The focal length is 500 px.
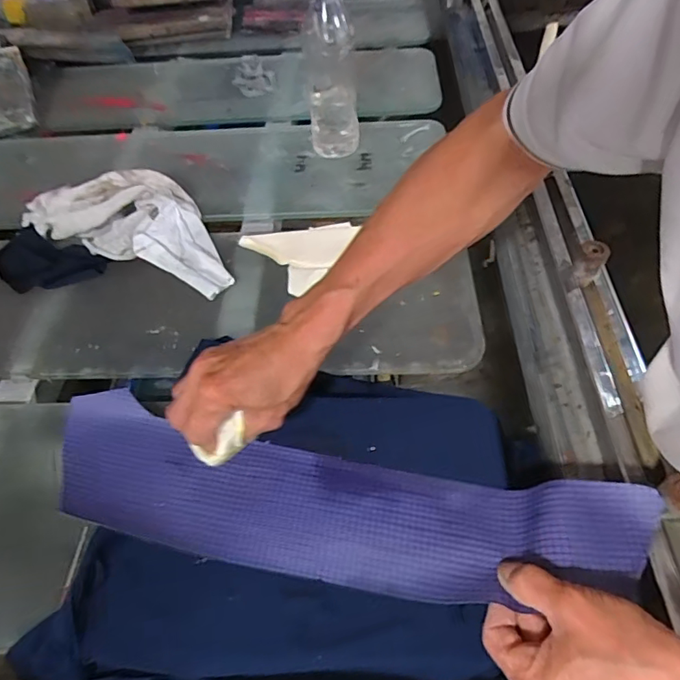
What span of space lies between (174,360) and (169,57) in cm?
65.4

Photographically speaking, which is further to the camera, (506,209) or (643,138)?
(506,209)

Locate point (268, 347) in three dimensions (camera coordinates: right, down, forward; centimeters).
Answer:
(-5.2, 0.5, 36.6)

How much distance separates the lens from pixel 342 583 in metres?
0.35

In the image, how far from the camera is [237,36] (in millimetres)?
869

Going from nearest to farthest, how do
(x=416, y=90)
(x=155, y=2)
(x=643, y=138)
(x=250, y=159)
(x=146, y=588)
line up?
(x=643, y=138)
(x=146, y=588)
(x=250, y=159)
(x=416, y=90)
(x=155, y=2)

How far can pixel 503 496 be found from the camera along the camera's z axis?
377 mm

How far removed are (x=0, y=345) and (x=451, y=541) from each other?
461 mm

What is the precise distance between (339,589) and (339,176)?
0.47 m

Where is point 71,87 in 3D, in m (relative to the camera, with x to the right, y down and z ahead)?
(-0.444, -0.418, 0.826)

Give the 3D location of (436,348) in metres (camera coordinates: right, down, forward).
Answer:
(0.090, 0.008, 0.469)

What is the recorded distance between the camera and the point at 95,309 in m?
0.52

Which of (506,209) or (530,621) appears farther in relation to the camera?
(506,209)

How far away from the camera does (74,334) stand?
1.643 feet

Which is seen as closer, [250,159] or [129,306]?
[129,306]

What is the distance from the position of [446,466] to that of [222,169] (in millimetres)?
473

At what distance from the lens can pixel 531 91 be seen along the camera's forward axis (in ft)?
1.00

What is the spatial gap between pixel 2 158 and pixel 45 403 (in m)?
0.45

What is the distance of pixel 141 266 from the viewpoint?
0.55 meters

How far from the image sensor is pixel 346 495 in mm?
388

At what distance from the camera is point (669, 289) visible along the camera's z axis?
27.7 centimetres

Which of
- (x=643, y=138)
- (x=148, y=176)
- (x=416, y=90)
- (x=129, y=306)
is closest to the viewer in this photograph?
(x=643, y=138)

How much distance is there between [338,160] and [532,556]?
19.67 inches
